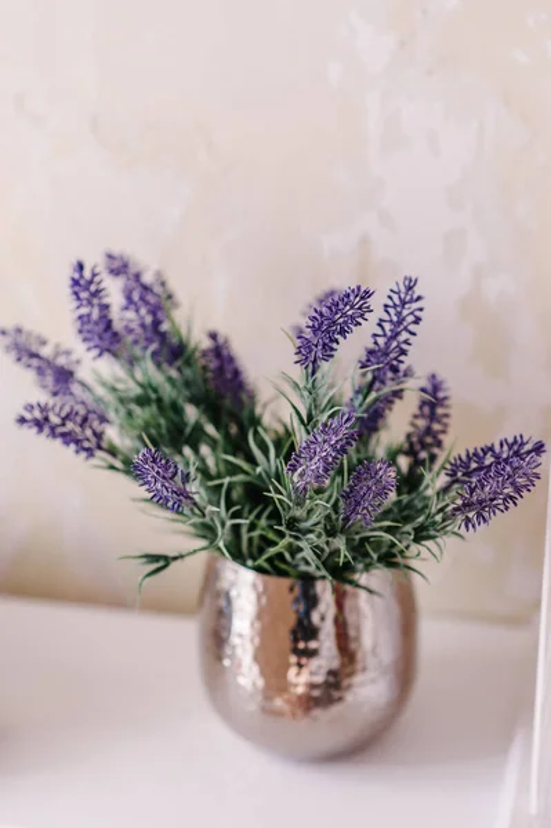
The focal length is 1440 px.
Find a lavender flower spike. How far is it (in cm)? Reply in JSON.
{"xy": [391, 351], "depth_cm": 73.3}
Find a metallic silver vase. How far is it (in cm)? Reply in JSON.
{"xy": [307, 658], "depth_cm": 76.6}
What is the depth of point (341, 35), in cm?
85.3
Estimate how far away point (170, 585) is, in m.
0.98
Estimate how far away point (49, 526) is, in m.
0.97
